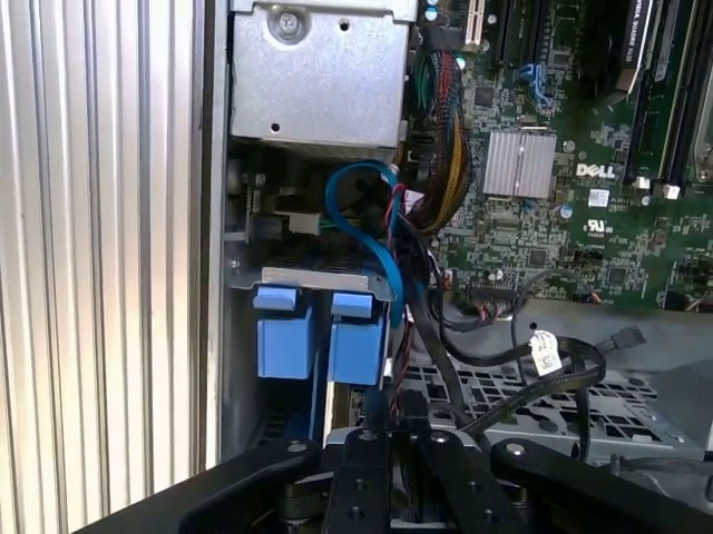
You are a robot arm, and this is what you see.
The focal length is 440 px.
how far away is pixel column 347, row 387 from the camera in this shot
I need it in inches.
7.7 inches

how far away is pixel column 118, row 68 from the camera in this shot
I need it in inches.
12.7 inches

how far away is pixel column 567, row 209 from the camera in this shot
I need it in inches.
11.6 inches

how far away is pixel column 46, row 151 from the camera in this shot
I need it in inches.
13.3 inches

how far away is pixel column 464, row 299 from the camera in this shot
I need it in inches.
12.5 inches

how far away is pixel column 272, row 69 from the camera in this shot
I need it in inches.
6.2 inches

